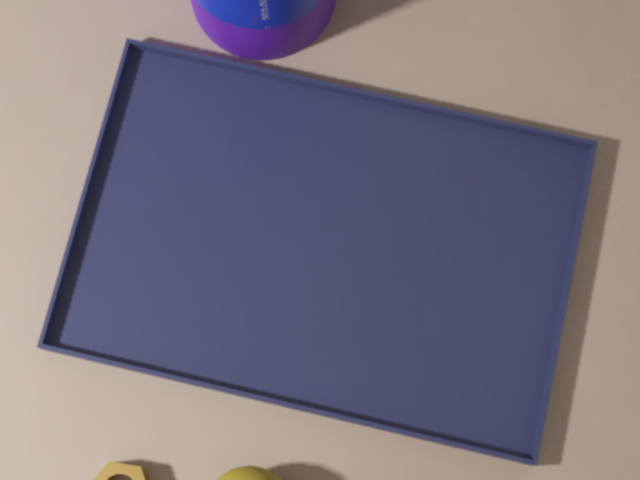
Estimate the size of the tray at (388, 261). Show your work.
Actual span ≈ 24.0 cm
Opposite edges: (83, 189), (566, 304)
Span in the image = √((566 − 83)² + (304 − 189)²) = 497 px
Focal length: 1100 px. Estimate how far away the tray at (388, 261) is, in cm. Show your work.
Distance from the camera = focal length × actual span / span in the image = 1100 × 24.0 / 497 = 53.1 cm
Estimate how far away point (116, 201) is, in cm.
54.1
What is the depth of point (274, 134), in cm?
54.8
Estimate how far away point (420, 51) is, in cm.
56.0
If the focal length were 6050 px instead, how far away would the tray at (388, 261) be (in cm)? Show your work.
Distance from the camera = focal length × actual span / span in the image = 6050 × 24.0 / 497 = 292.2 cm
